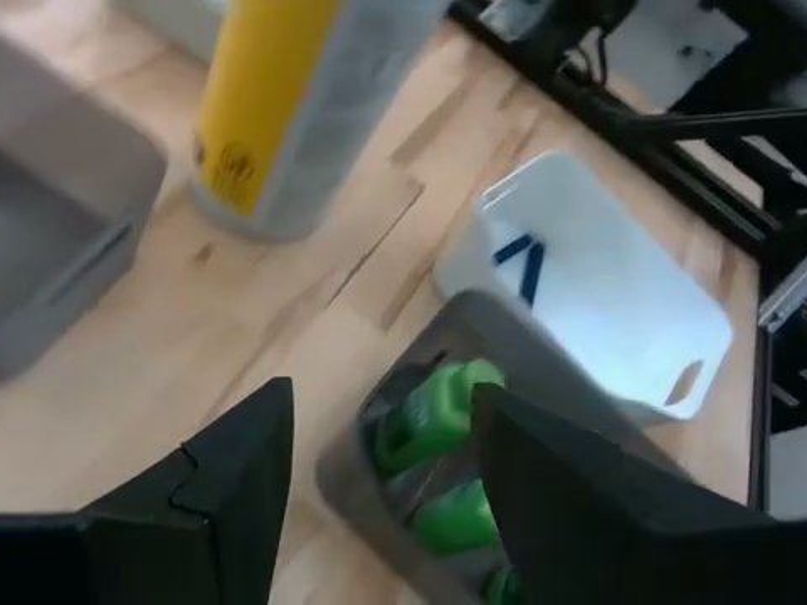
[request] Where does the bright green bottle at x=424, y=429 sit relative to the end effector, in its frame, along all three axes? Round it.
[reply] Right by 4 centimeters, then down by 10 centimeters, then forward by 15 centimeters
[request] Tell me how far the end effector's fingertips are from the white tray at x=634, y=321. Round it.
[reply] Approximately 41 centimeters
[request] Can you see if the dark grey tray at x=473, y=330 is left of the fingertips? Return a boolean.
[reply] False
[request] Along the approach vector, what's the offset from the TCP to the dark grey tray at x=473, y=330? Round it.
[reply] Approximately 22 centimeters
